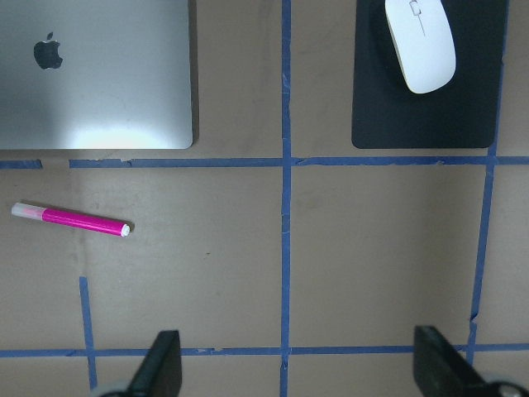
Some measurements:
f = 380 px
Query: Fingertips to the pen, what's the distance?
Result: Roughly 37 centimeters
